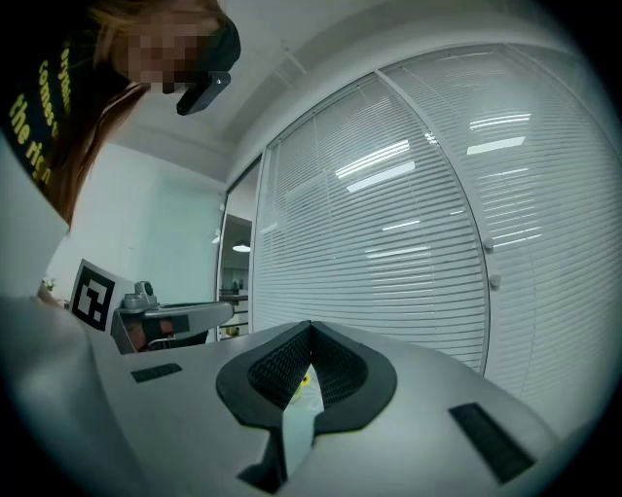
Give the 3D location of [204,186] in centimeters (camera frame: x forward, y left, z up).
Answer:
(151.9, 133.1, 78.1)

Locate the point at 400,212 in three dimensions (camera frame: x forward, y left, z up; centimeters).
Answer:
(44.0, -30.0, 12.0)

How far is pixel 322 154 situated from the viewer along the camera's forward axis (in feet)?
2.42

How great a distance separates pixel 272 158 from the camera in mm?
1127

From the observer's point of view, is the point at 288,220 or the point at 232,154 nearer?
the point at 288,220

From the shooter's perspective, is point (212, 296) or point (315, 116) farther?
point (212, 296)

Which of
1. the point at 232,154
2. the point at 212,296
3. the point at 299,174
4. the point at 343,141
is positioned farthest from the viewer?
the point at 232,154

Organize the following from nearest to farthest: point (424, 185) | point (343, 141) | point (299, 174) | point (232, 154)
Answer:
point (424, 185), point (343, 141), point (299, 174), point (232, 154)

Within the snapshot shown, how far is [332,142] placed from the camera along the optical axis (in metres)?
0.70

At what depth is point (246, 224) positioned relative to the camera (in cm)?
218.5

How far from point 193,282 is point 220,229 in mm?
700

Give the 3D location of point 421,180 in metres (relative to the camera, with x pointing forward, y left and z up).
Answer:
(0.399, -0.375, 0.229)

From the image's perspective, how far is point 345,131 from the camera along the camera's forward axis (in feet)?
2.16

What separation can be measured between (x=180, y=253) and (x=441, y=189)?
201.1 centimetres

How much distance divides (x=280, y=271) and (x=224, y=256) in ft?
7.13

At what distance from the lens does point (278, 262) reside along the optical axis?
0.79 meters

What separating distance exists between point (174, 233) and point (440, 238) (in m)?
2.02

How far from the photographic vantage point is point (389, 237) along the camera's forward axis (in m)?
0.45

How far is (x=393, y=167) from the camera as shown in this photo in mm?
471

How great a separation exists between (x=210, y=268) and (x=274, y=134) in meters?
1.55

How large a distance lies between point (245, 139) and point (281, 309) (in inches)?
90.63

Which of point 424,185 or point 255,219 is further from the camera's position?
point 255,219

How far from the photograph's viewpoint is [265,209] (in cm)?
98.7
